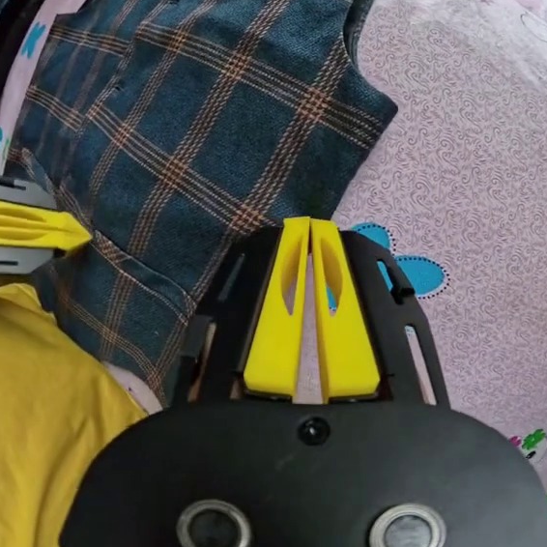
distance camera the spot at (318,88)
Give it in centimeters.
approximately 15.0 cm
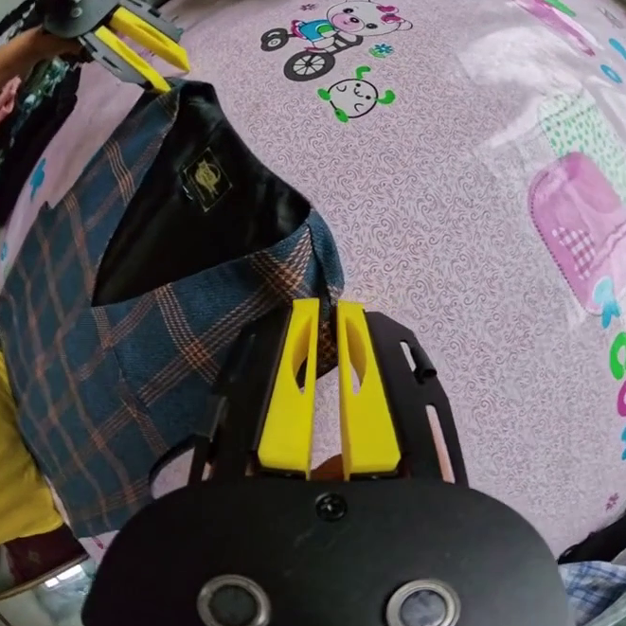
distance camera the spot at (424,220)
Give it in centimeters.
approximately 17.5 cm
